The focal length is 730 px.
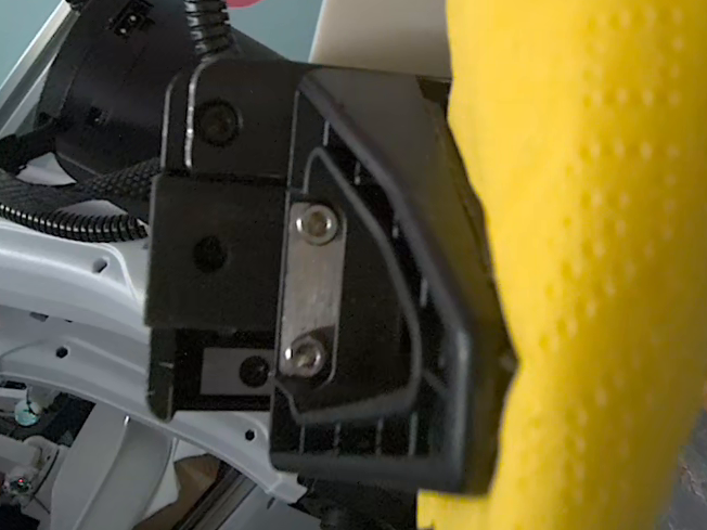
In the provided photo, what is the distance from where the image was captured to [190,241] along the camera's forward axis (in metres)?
0.141

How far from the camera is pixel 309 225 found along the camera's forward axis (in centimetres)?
12.2

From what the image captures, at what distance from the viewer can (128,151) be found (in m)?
0.210

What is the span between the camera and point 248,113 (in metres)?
0.134

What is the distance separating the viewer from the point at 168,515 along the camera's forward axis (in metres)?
0.953

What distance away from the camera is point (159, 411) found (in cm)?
15.1

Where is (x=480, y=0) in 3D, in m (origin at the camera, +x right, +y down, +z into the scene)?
(0.011, -0.021, 0.058)

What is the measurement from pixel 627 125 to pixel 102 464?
0.962 metres

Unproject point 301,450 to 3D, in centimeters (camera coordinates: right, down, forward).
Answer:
(-0.7, 2.5, 11.8)

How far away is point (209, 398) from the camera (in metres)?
0.150

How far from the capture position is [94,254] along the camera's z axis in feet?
1.038

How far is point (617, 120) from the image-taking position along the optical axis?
4.9 centimetres

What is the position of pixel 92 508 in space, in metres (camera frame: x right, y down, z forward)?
(-0.276, 0.245, 0.911)
